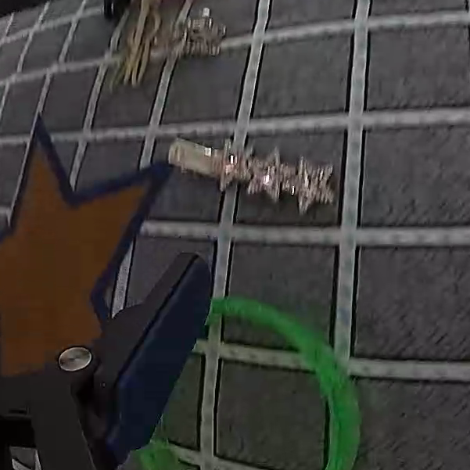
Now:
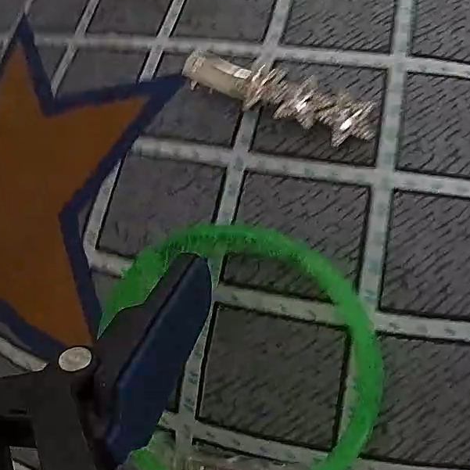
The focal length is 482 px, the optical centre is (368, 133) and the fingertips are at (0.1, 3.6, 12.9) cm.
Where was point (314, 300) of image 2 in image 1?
[297, 351]
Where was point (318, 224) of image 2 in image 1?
[295, 285]
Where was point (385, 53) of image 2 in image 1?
[343, 112]
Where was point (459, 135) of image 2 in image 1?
[415, 185]
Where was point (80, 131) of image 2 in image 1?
[98, 219]
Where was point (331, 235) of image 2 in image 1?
[307, 293]
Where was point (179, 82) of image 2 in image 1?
[170, 167]
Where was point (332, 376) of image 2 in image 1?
[318, 415]
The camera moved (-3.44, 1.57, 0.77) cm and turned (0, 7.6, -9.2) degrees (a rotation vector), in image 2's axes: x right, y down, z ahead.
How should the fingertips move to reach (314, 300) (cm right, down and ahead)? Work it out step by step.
Match in image 1: (297, 351)
Lens distortion: large, but it mostly cancels out here
With the camera's turn undone = (297, 351) rotated by (0, -7.6, 9.2) degrees = (195, 339)
Shift in x = 195 − 314 = -119 px
Pixels from centre = 195 − 368 = -173 px
Depth = (focal length × move right − pixels from centre × move ahead) / shift = (482 × (-3.44) − (-173) × 0.77) / (-119) = (-1658.08 − (-133.21)) / (-119) = -1524.87 / (-119) = 12.8 cm
Right of the camera ≈ -1.5 cm
Down from the camera ≈ 4.7 cm
Offset = (right, down, depth) − fingertips = (-1.5, 4.7, 12.8) − (0.1, 3.6, 12.9) = (-1.6, 1.1, -0.1) cm
Between the fingers? maybe
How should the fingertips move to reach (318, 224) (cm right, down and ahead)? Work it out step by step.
Match in image 1: (295, 285)
Lens distortion: small
With the camera's turn undone = (295, 285) rotated by (0, -7.6, 9.2) degrees = (204, 271)
Shift in x = 204 − 318 = -114 px
Pixels from centre = 204 − 368 = -164 px
Depth = (focal length × move right − pixels from centre × move ahead) / shift = (482 × (-3.44) − (-164) × 0.77) / (-114) = (-1658.08 − (-126.28)) / (-114) = -1531.8 / (-114) = 13.4 cm
Right of the camera = (x − centre x) × depth / focal length = (318 − 368) × 13.4 / 482 = -1.4 cm
Down from the camera = (y − centre y) × depth / focal length = (224 − 133) × 13.4 / 482 = 2.5 cm
Offset = (right, down, depth) − fingertips = (-1.4, 2.5, 13.4) − (0.1, 3.6, 12.9) = (-1.5, -1.1, 0.5) cm
Between the fingers? maybe
